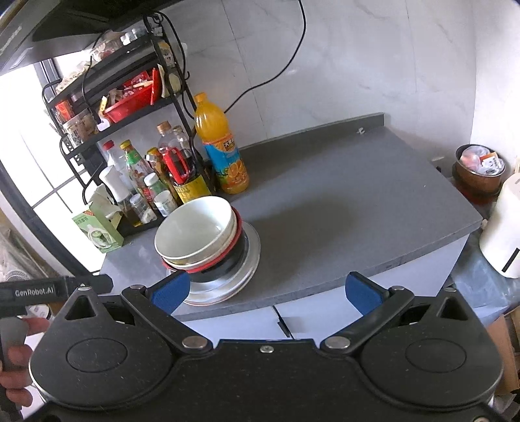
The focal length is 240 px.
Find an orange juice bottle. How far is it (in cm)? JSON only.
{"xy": [212, 125], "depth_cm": 54.0}
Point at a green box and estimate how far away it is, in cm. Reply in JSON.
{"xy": [100, 230], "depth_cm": 59.9}
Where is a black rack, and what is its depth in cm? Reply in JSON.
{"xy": [141, 55], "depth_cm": 50.2}
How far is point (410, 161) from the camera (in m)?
0.61
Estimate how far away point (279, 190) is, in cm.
65.3
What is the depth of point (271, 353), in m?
0.05
